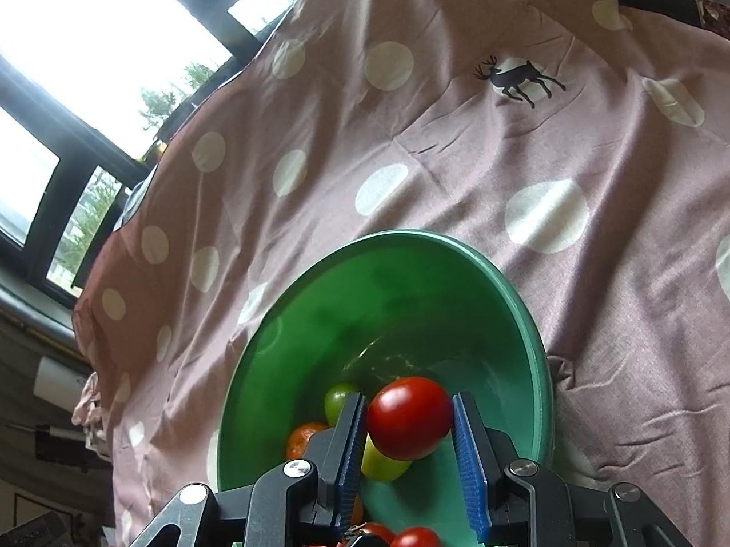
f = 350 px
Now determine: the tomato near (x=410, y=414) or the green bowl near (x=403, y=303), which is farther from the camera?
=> The green bowl, it's more distant.
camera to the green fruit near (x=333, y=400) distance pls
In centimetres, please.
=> It's about 21.8 centimetres away.
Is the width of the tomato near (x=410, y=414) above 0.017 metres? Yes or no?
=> yes
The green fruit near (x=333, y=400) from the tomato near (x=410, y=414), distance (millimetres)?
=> Roughly 119 millimetres in a straight line.
